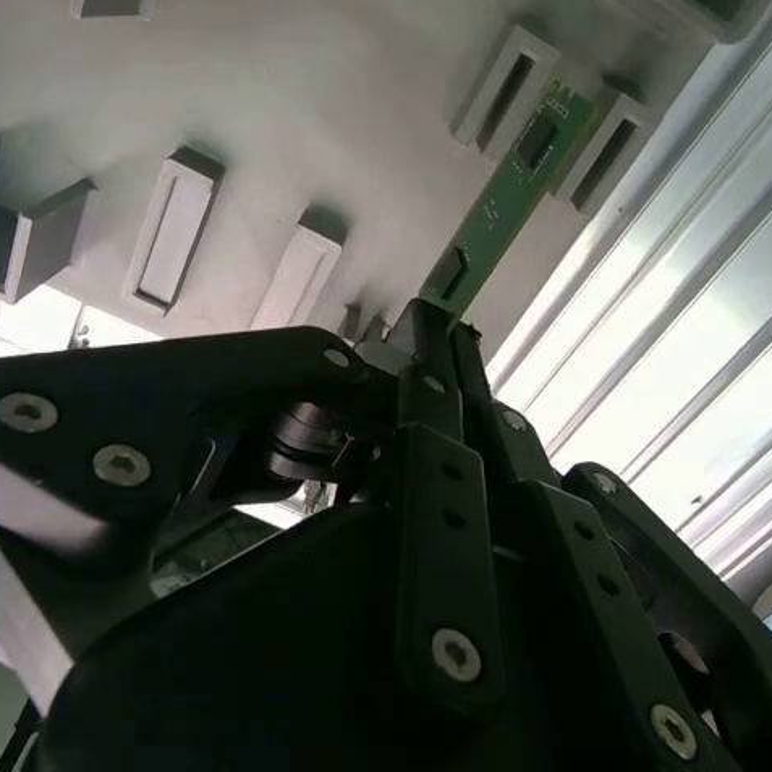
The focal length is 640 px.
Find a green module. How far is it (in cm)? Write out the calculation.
Pixel: (549, 144)
Edges: (440, 307), (580, 97)
Span in the image = √((580 - 440)² + (307 - 97)²) = 252 px
Physical span ≈ 5.7 cm
Depth = focal length · physical span / span in the image = 640 · 5.7 / 252 = 14.5 cm
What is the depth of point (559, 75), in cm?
20.1
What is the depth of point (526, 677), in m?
0.07
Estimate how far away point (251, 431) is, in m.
0.10
